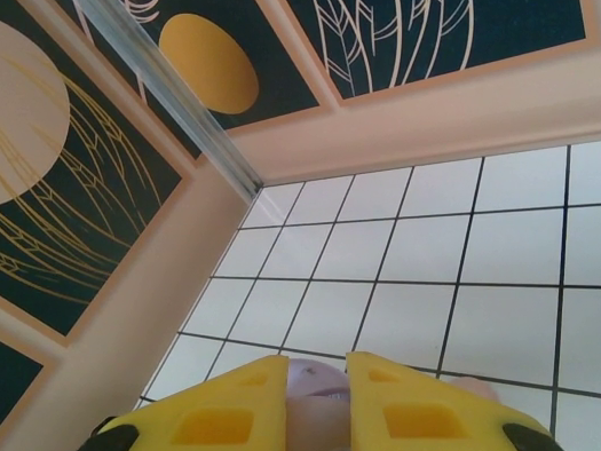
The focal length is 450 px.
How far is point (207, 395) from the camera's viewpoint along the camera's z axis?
0.07 metres

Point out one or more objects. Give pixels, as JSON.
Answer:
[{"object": "lilac bud", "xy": [316, 377]}]

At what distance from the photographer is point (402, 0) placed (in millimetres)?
507

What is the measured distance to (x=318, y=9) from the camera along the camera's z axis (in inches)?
21.95

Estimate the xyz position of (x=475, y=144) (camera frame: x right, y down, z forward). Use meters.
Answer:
(0.240, -0.110, 0.609)

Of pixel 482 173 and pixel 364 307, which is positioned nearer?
pixel 364 307

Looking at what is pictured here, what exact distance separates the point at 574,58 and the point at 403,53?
0.19 meters

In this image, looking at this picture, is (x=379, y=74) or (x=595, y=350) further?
(x=379, y=74)

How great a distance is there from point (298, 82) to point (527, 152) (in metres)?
0.33

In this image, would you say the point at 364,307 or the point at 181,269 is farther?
the point at 181,269

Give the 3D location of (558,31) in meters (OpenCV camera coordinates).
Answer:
(0.275, -0.207, 0.467)

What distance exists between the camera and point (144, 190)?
2.398 feet

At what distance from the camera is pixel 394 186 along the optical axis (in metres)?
0.65

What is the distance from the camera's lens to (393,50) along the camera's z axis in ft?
1.84

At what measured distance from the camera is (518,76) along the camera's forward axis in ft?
1.71

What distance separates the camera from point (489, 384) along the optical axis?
0.40m

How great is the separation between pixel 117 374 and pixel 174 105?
1.430ft

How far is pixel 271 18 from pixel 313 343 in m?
0.42
